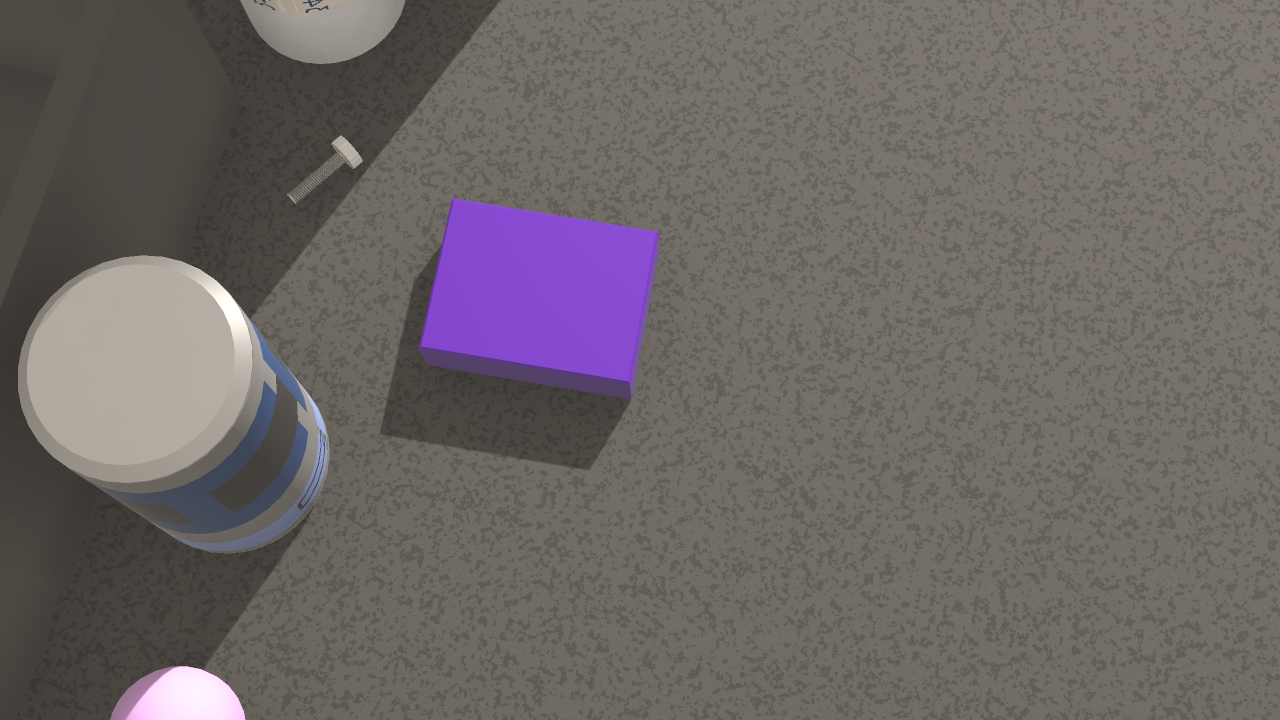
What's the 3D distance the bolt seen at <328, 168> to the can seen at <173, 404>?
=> Roughly 16.4 centimetres.
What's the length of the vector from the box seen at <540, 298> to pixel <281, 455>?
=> Roughly 10.7 centimetres.
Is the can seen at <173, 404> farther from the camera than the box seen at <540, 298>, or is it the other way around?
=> The box.
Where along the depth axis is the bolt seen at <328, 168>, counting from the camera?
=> Roughly 63.5 centimetres.
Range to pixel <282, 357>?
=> Roughly 62.4 centimetres.
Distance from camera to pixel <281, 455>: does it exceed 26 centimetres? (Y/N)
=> Y.
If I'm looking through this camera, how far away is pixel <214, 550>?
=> Roughly 59.6 centimetres.
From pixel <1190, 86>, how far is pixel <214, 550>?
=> Roughly 37.9 centimetres.
